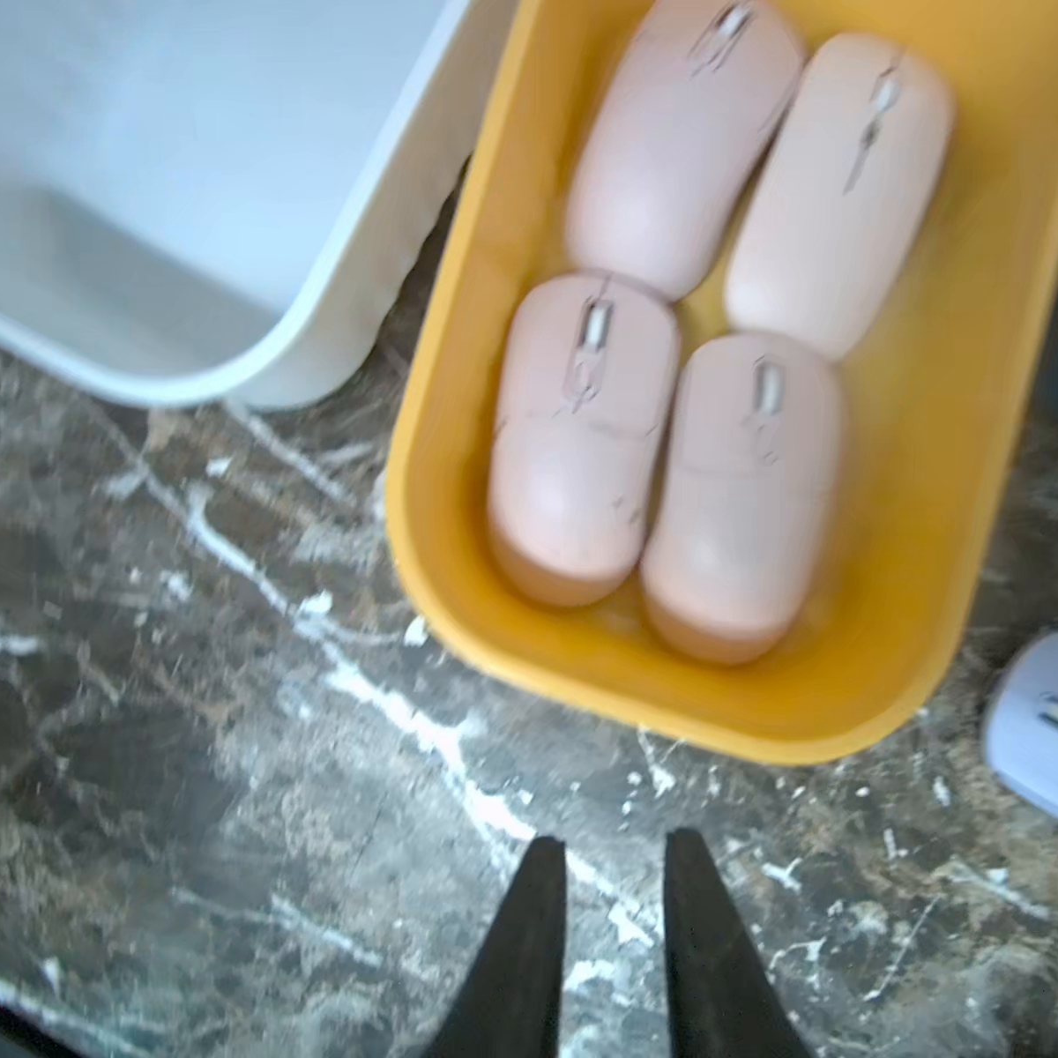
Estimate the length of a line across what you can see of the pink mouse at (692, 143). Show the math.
Actual size ~ 5.6 cm
Endpoints: (604, 102), (751, 171)
Size in pixels = sqrt((751 - 604)**2 + (171 - 102)**2) = 162 px
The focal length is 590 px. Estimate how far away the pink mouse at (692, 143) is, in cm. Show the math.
Distance = focal length * actual size / size in pixels = 590 * 5.6 / 162 = 20.4 cm
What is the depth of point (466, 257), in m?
0.164
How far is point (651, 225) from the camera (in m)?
0.211
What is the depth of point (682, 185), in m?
0.205
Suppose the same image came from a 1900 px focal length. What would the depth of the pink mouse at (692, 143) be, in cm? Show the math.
Distance = focal length * actual size / size in pixels = 1900 * 5.6 / 162 = 65.7 cm
